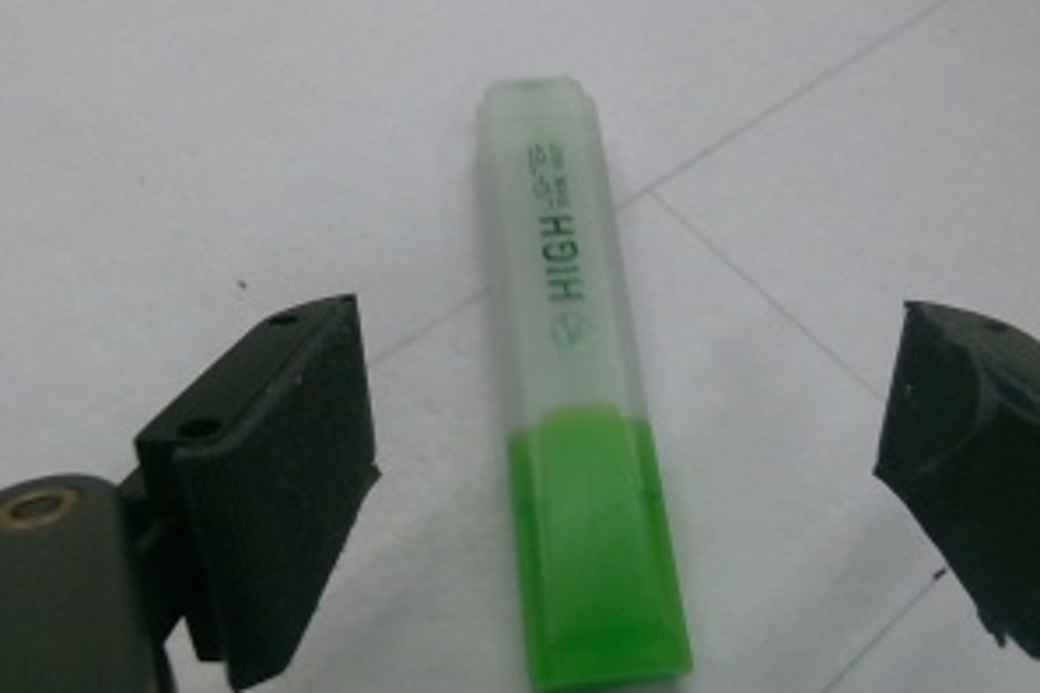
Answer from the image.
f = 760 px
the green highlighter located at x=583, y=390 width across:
2.4 cm
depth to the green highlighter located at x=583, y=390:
12.7 cm
